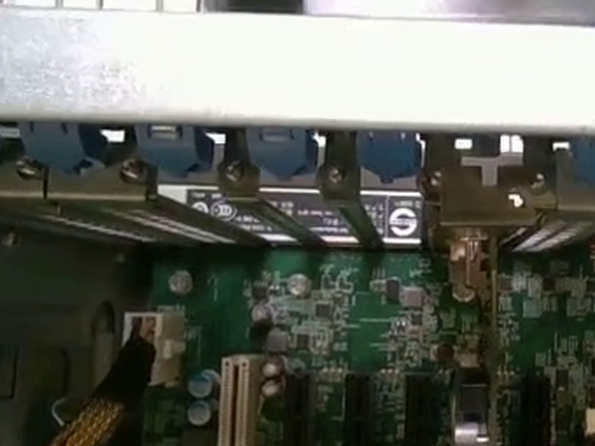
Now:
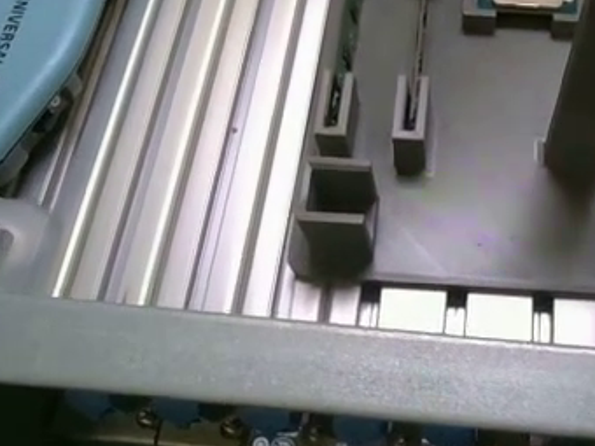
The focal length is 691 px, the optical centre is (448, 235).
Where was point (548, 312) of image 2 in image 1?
hidden
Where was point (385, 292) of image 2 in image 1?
hidden
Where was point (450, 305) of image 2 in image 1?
hidden
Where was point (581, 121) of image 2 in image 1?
out of view
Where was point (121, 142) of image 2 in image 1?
out of view
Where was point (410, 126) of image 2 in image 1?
out of view
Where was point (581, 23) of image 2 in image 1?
out of view
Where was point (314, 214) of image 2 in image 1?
out of view
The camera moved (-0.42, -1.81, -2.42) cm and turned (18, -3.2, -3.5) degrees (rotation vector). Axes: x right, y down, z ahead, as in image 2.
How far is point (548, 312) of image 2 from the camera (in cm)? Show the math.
Match in image 1: hidden, so can't triangulate
Depth by eye ~ 31.4 cm
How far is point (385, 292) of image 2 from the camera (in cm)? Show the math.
Match in image 1: hidden, so can't triangulate
Depth by eye ~ 31.3 cm
